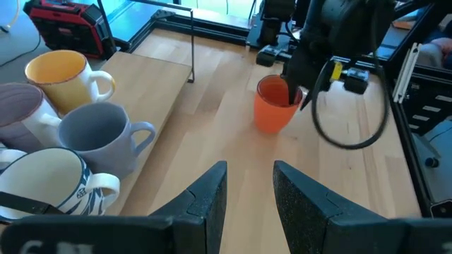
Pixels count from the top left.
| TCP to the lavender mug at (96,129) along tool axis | 22.0 cm. |
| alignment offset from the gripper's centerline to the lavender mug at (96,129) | Left 20.7 cm and down 6.0 cm. |
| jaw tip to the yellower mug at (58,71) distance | 41.1 cm. |
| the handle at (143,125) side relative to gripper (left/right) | Left. |
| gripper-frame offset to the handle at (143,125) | Left 13.2 cm, down 5.2 cm and forward 21.3 cm. |
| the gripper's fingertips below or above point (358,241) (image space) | Above. |
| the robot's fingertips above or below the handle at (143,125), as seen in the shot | Below. |
